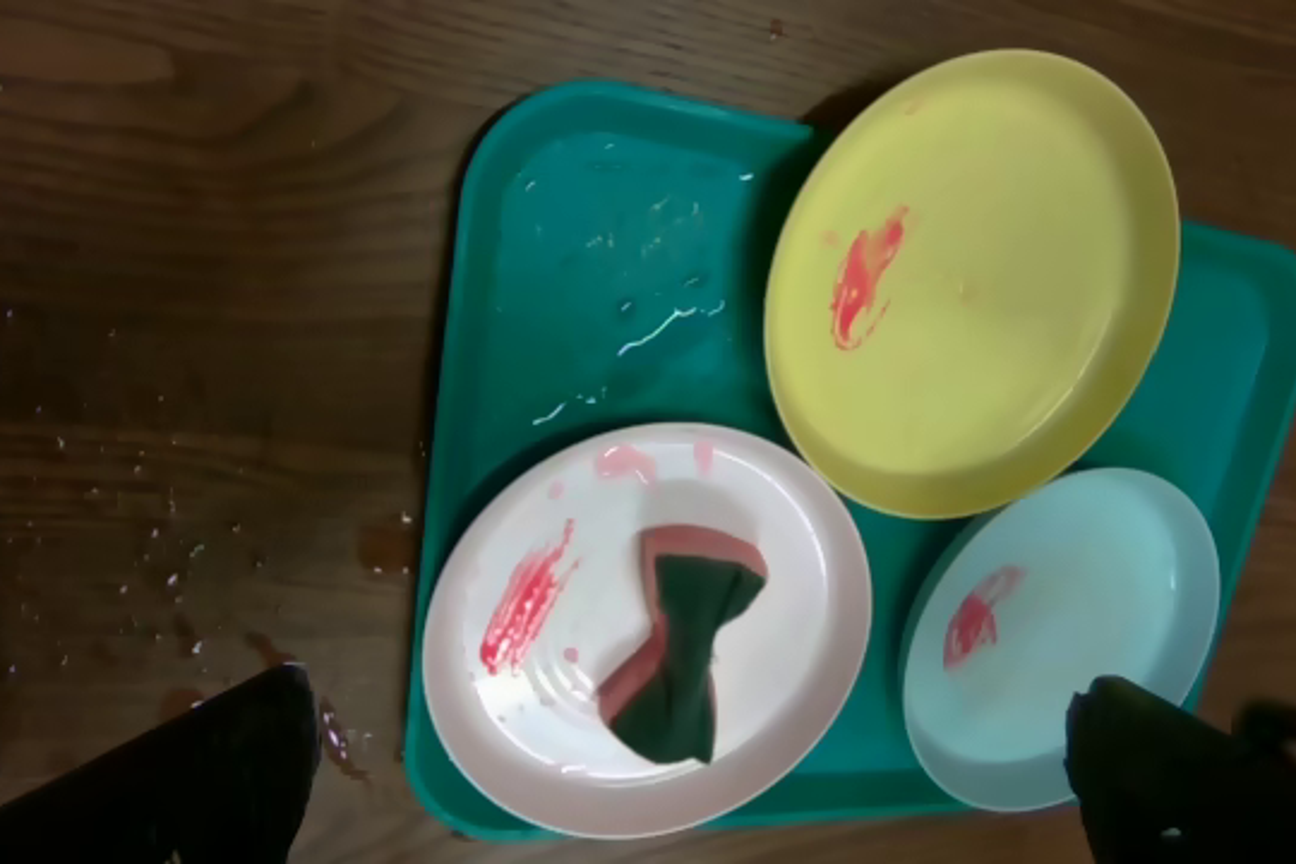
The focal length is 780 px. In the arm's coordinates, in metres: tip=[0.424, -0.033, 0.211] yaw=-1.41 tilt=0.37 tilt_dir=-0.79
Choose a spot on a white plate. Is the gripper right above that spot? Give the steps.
White plate: at (654, 476)
Going straight down, the gripper lands at: (524, 390)
Offset right in the picture ≈ 0.051 m
Offset up in the picture ≈ -0.038 m
Picture right, in the arm's axes = (cos(yaw), sin(yaw)) = (cos(-1.41), sin(-1.41)) = (0.160, -0.987)
Picture up, in the arm's axes = (-sin(yaw), cos(yaw)) = (0.987, 0.160)
Move = offset right · picture right + offset up · picture up = 0.051 · (0.160, -0.987) + (-0.038) · (0.987, 0.160) = (-0.029, -0.056) m
Goal = tip + move = (0.424, -0.033) + (-0.029, -0.056) = (0.395, -0.089) m
Distance to move = √((-0.029)² + (-0.056)²) = 0.063 m
Lined up (within 0.02 m)? 0.063 ≥ 0.02, so no
